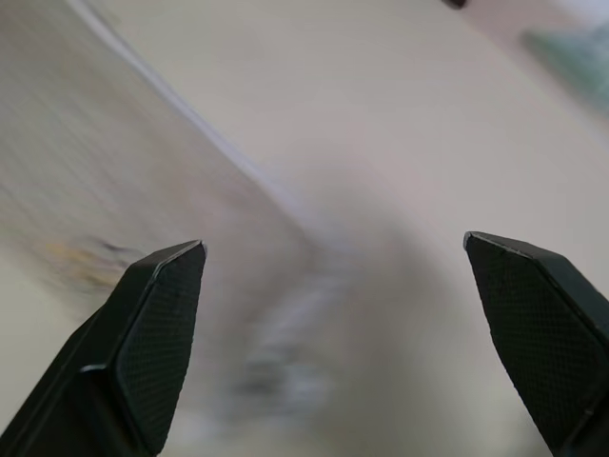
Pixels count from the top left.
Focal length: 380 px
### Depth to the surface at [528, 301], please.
It's 74 mm away.

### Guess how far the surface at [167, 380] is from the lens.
73 mm.

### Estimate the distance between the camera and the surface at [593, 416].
I'd estimate 59 mm.

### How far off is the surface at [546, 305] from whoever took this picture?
The camera is 69 mm from the surface at [546, 305].

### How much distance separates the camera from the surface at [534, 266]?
Depth: 73 mm.

